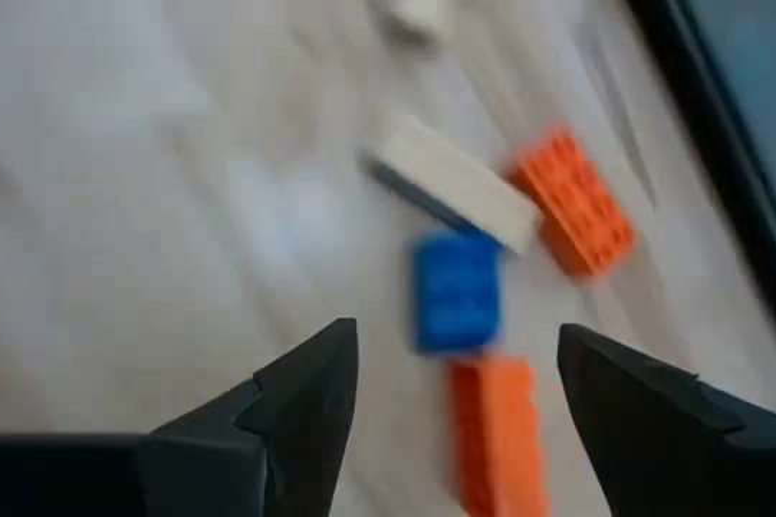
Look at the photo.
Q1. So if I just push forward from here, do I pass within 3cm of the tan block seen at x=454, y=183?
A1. yes

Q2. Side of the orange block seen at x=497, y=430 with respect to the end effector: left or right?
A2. right

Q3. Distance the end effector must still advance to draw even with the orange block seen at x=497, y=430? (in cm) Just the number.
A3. 4.6

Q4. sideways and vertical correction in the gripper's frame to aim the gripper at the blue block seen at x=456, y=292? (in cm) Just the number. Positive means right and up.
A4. (0.3, -2.0)

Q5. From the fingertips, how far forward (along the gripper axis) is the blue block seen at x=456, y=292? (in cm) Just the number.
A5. 7.3

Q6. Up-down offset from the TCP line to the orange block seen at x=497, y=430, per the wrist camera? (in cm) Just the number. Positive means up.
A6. -6.5

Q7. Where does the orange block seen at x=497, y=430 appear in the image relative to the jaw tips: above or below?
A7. below

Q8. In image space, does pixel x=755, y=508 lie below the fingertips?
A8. yes

